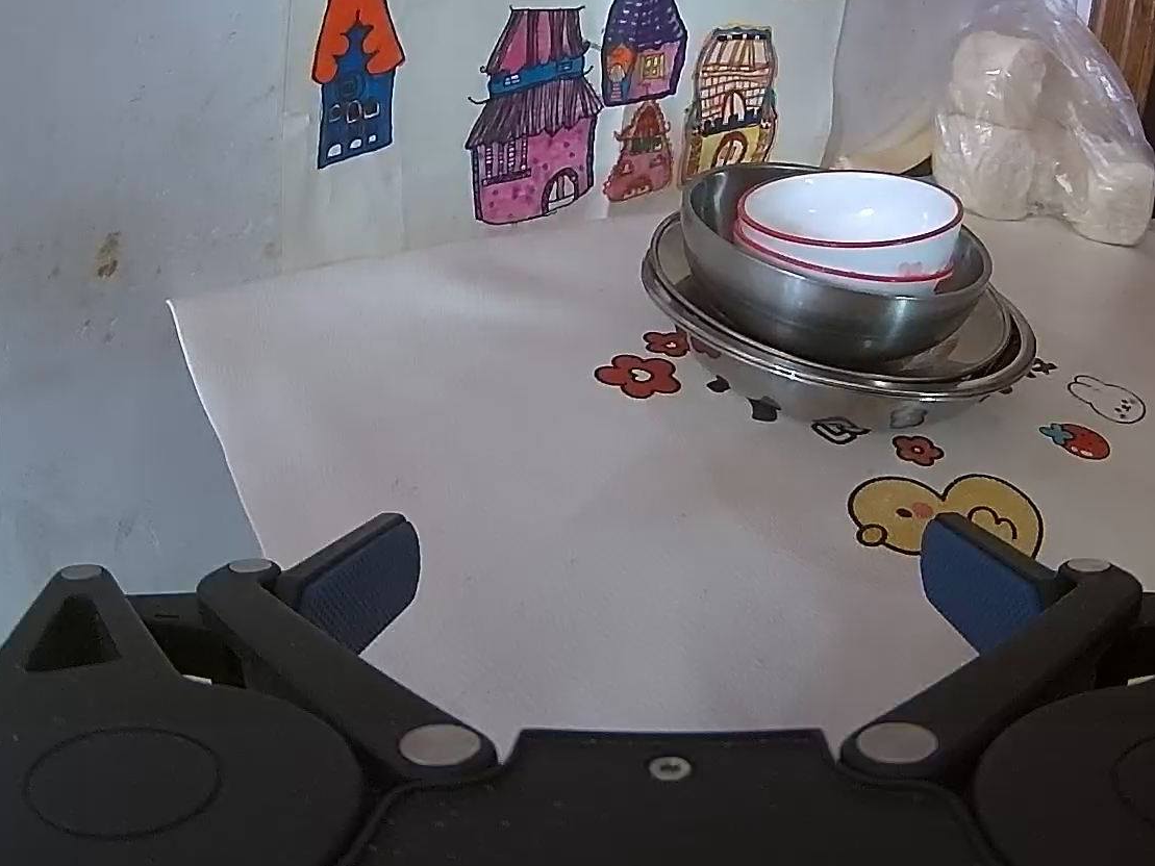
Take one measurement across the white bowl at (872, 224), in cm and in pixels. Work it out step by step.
Real size ≈ 8.6 cm
Opposite edges: (737, 204), (958, 238)
Size in pixels = √((958 - 737)² + (238 - 204)²) = 224 px
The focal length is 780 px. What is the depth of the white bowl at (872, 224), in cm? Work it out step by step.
Depth = focal length · real size / size in pixels = 780 · 8.6 / 224 = 29.9 cm
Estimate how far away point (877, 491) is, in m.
0.249
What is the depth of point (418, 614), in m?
0.180
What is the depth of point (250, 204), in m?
0.302
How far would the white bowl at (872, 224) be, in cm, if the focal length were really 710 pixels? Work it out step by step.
Depth = focal length · real size / size in pixels = 710 · 8.6 / 224 = 27.3 cm
